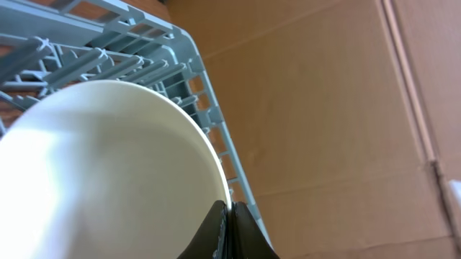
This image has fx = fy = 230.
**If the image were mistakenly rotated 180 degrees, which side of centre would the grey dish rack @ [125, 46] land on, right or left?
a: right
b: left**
a

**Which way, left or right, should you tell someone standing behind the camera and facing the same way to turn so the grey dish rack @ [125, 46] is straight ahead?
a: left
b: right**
a

